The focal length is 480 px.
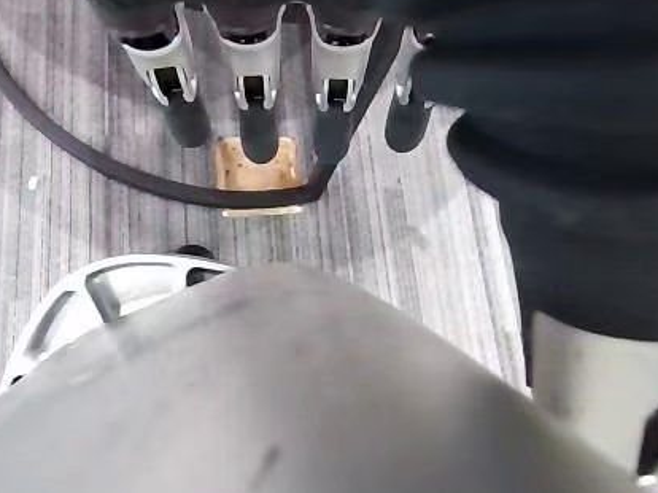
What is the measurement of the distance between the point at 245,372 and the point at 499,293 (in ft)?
2.19

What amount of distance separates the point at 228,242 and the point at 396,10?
627 mm

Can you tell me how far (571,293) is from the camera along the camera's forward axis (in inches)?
2.89

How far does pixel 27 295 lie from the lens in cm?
59.7

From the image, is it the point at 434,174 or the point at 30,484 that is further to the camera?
the point at 434,174

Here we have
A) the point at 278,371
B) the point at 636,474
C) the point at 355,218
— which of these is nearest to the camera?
the point at 636,474

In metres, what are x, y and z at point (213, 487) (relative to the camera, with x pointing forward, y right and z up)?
(0.107, -0.027, -0.056)

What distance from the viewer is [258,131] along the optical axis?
0.584 ft

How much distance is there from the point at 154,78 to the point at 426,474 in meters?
0.12

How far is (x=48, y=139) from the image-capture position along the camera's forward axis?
658mm

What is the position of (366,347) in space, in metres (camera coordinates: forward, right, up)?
(0.157, 0.012, -0.033)

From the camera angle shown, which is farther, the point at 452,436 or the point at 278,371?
the point at 278,371

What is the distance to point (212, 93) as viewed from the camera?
737 mm

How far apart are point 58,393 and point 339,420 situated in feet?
0.34

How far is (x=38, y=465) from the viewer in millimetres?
129

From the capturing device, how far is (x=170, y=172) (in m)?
0.69

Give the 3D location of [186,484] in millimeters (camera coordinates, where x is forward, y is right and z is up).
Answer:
(110, -34, -56)

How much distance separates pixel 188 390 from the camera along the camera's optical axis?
0.14m

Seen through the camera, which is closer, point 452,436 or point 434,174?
point 452,436

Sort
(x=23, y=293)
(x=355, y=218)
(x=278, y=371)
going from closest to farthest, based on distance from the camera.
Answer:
(x=278, y=371) < (x=23, y=293) < (x=355, y=218)

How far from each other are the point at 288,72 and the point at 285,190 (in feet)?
0.69

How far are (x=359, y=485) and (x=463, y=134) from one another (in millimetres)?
77

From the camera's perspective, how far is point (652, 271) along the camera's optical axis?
0.07m
